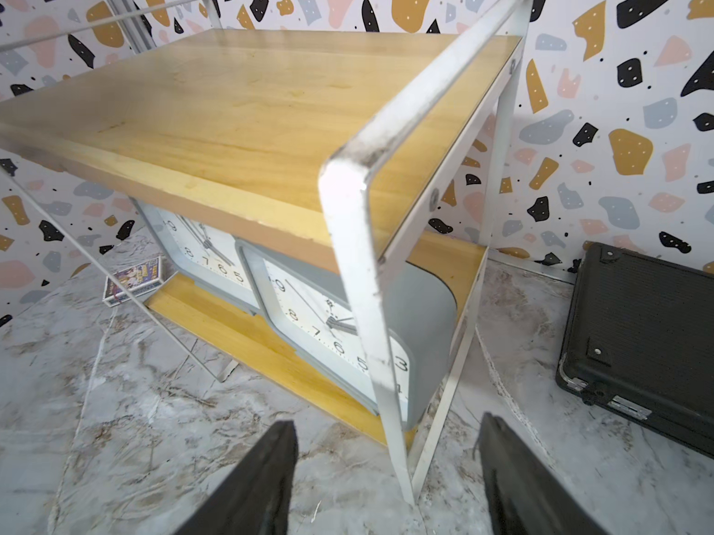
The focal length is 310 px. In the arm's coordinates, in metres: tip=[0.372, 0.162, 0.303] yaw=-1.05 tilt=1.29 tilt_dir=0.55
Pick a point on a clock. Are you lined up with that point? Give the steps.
Clock: pixel (304, 306)
Spot straight below the gripper: below the image
Offset right in the image ≈ -0.068 m
Offset up in the image ≈ 0.103 m
Image right, in the arm's axes = (cos(yaw), sin(yaw)) = (cos(-1.05), sin(-1.05)) = (0.498, -0.867)
Image up, in the arm's axes = (-sin(yaw), cos(yaw)) = (0.867, 0.498)
Move = offset right × image right + offset up × image up = -0.068 × (0.498, -0.867) + 0.103 × (0.867, 0.498) = (0.055, 0.110) m
Target = tip + move = (0.372, 0.162) + (0.055, 0.110) = (0.427, 0.272) m
Distance to move = √(0.055² + 0.110²) = 0.123 m
Lined up (within 0.02 m)? 0.123 ≥ 0.02, so no
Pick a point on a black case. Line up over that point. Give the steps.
Black case: pixel (699, 354)
Spot straight below the gripper: below the image
Offset right in the image ≈ 0.315 m
Offset up in the image ≈ 0.145 m
Image right, in the arm's axes = (cos(yaw), sin(yaw)) = (cos(-1.05), sin(-1.05)) = (0.498, -0.867)
Image up, in the arm's axes = (-sin(yaw), cos(yaw)) = (0.867, 0.498)
Move = offset right × image right + offset up × image up = 0.315 × (0.498, -0.867) + 0.145 × (0.867, 0.498) = (0.283, -0.201) m
Target = tip + move = (0.372, 0.162) + (0.283, -0.201) = (0.655, -0.039) m
Distance to move = √(0.283² + (-0.201)²) = 0.347 m
Already lined up (within 0.02 m)? 0.347 ≥ 0.02, so no
